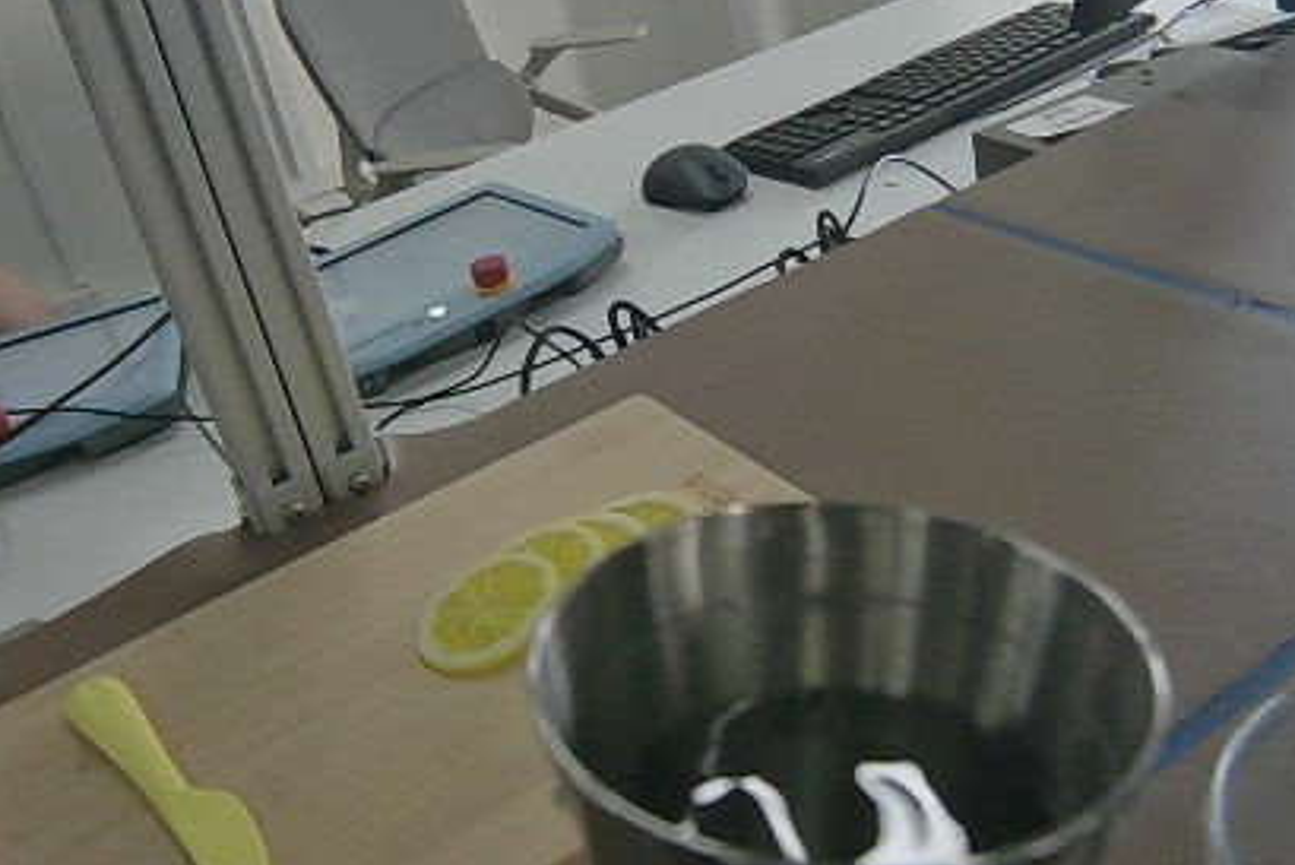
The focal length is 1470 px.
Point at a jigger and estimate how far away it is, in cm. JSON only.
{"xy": [846, 762], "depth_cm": 17.7}
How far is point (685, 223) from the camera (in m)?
1.213
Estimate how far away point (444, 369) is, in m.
1.041
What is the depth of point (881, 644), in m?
0.183
